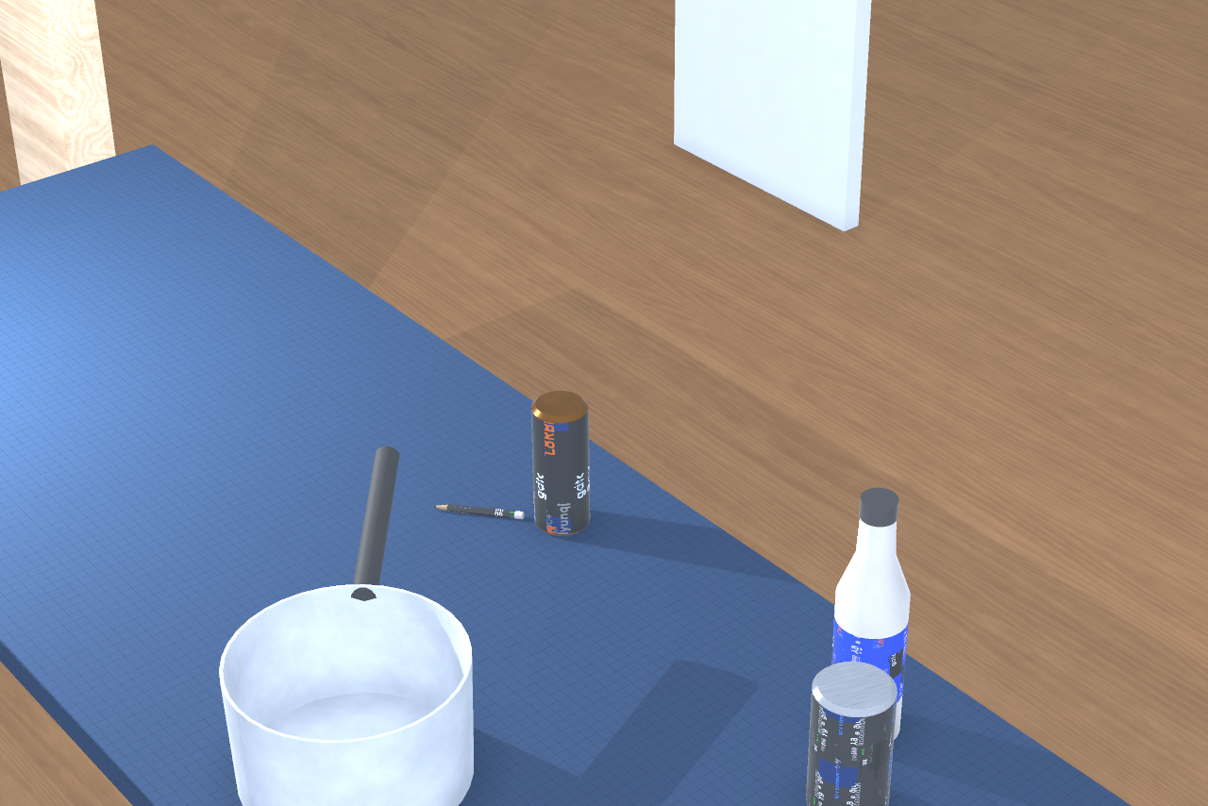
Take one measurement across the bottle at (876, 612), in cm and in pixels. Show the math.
Actual span ≈ 5.9 cm
Endpoints: (834, 609), (908, 615)
Apparent span = √((908 - 834)² + (615 - 609)²) = 74 px
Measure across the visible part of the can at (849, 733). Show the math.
Actual span ≈ 6.4 cm
Endpoints: (810, 732), (893, 736)
Apparent span = √((893 - 810)² + (736 - 732)²) = 83 px
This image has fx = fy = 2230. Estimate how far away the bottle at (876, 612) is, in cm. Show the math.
Distance from the camera = focal length · actual span / apparent span = 2230 · 5.9 / 74 = 177.8 cm
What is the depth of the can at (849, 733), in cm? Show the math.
Distance from the camera = focal length · actual span / apparent span = 2230 · 6.4 / 83 = 172.0 cm
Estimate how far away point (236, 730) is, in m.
1.734
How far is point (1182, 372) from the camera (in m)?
3.903
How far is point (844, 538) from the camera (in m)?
3.489
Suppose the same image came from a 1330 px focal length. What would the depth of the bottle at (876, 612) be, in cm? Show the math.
Distance from the camera = focal length · actual span / apparent span = 1330 · 5.9 / 74 = 106.0 cm
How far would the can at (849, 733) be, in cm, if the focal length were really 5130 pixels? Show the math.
Distance from the camera = focal length · actual span / apparent span = 5130 · 6.4 / 83 = 395.6 cm
